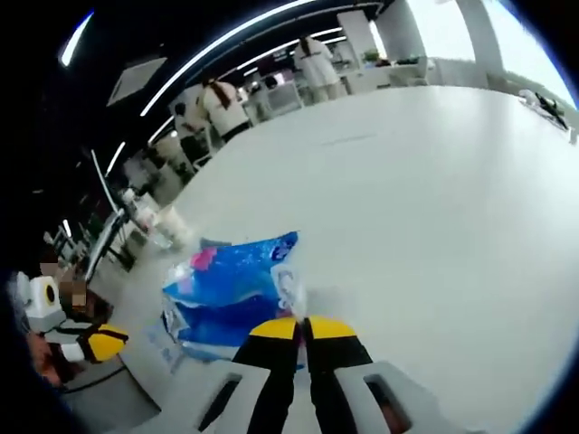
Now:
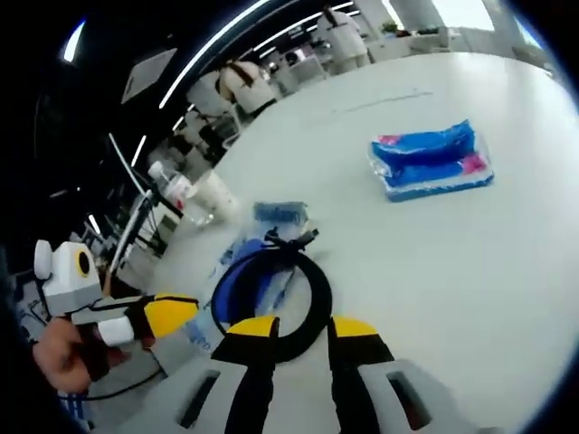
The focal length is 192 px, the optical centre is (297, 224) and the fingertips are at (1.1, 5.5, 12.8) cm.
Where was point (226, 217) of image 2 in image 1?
[184, 244]
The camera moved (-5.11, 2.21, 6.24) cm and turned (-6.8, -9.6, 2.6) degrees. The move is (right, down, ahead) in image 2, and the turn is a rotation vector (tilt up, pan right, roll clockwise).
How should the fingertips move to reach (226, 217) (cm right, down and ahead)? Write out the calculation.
In image 1: (184, 244)
Lens distortion: too large to triangulate
Depth by eye ≈ 33.7 cm
Right of the camera ≈ -13.1 cm
Down from the camera ≈ -1.4 cm
From the fingertips = (right, down, depth) − fingertips = (-13.1, -1.4, 33.7) − (1.1, 5.5, 12.8) = (-14.2, -6.9, 20.9) cm
Between the fingers? no
